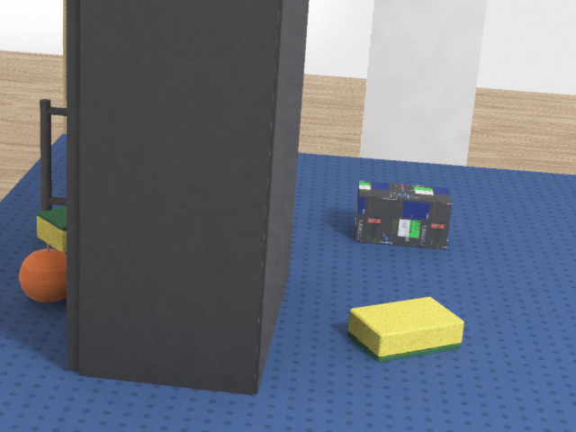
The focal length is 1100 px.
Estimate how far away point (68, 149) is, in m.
1.071
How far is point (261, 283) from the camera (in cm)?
109.7
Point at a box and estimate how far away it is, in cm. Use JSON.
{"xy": [402, 215], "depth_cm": 154.9}
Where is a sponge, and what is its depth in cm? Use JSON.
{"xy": [405, 328], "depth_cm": 123.0}
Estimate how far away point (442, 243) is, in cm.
156.0
